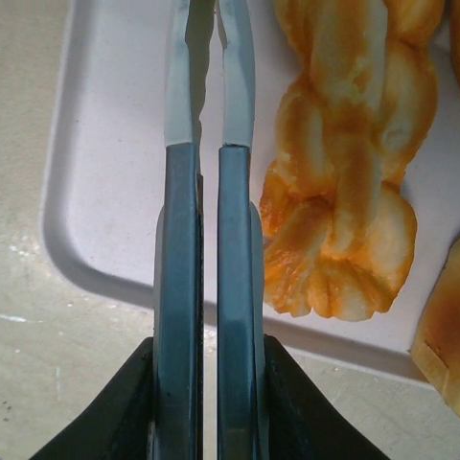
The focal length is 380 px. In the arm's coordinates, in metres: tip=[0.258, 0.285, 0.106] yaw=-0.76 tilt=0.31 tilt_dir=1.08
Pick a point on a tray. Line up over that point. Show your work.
Tray: at (114, 192)
Going straight down, the gripper lands at: (210, 355)
Error right in the image ≈ -0.055 m
Error up in the image ≈ 0.033 m
Image right, in the arm's axes = (cos(yaw), sin(yaw)) = (cos(-0.76), sin(-0.76)) = (0.725, -0.689)
Image up, in the arm's axes = (-sin(yaw), cos(yaw)) = (0.689, 0.725)
Move = error right · image right + error up · image up = -0.055 · (0.725, -0.689) + 0.033 · (0.689, 0.725) = (-0.017, 0.062) m
Target = tip + move = (0.258, 0.285) + (-0.017, 0.062) = (0.241, 0.347) m
Length of the move = √((-0.017)² + 0.062²) = 0.064 m
Lined up before moving (within 0.02 m)? 0.064 ≥ 0.02, so no
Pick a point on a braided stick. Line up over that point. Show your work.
Braided stick: at (343, 182)
Going straight down, the gripper lands at: (210, 355)
Error right in the image ≈ 0.048 m
Error up in the image ≈ 0.039 m
Image right, in the arm's axes = (cos(yaw), sin(yaw)) = (cos(-0.76), sin(-0.76)) = (0.725, -0.689)
Image up, in the arm's axes = (-sin(yaw), cos(yaw)) = (0.689, 0.725)
Move = error right · image right + error up · image up = 0.048 · (0.725, -0.689) + 0.039 · (0.689, 0.725) = (0.062, -0.005) m
Target = tip + move = (0.258, 0.285) + (0.062, -0.005) = (0.320, 0.280) m
Length of the move = √(0.062² + (-0.005)²) = 0.062 m
Lined up before moving (within 0.02 m)? 0.062 ≥ 0.02, so no
